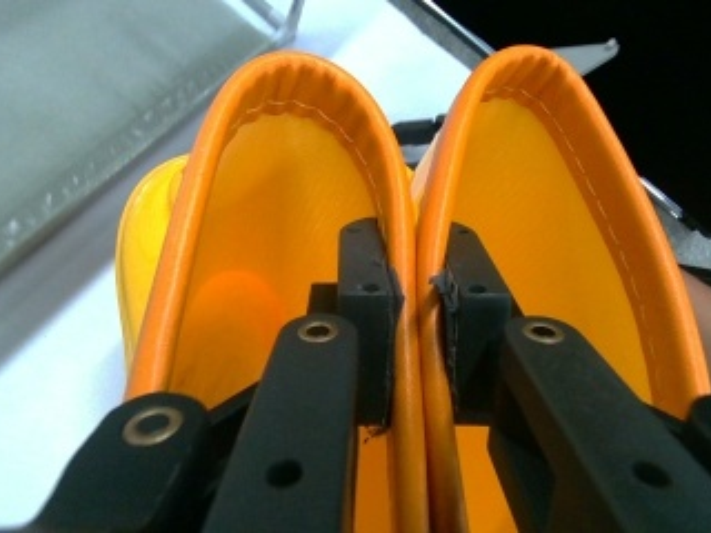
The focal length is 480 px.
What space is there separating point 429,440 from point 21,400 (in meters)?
0.301

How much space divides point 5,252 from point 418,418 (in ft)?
1.079

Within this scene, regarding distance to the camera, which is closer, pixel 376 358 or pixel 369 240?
pixel 376 358

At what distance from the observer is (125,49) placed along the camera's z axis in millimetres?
387

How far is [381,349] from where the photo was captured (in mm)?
85

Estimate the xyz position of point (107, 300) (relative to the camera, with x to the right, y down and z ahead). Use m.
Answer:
(-0.164, 0.023, 0.326)

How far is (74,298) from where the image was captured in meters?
0.320

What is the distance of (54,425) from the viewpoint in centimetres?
29.5

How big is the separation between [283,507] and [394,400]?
4.3cm

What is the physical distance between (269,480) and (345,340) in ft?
0.089

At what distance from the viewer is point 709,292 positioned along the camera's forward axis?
42.2 centimetres

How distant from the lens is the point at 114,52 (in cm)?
38.3

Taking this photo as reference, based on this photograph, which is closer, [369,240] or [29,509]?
[369,240]

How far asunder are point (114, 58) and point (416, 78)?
0.900 ft

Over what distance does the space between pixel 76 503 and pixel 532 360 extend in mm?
58

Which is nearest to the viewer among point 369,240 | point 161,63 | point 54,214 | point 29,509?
point 369,240

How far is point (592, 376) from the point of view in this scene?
6.5cm

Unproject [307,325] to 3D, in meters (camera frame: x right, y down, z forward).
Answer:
(-0.008, 0.010, 0.079)

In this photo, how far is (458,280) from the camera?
0.087 meters

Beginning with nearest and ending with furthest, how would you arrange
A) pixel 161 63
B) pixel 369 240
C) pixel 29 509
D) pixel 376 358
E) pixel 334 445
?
1. pixel 334 445
2. pixel 376 358
3. pixel 369 240
4. pixel 29 509
5. pixel 161 63

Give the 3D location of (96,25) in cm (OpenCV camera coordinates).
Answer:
(-20.4, -19.0, 38.5)

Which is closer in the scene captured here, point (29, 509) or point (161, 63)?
point (29, 509)

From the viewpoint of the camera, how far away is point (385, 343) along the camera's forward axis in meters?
0.085
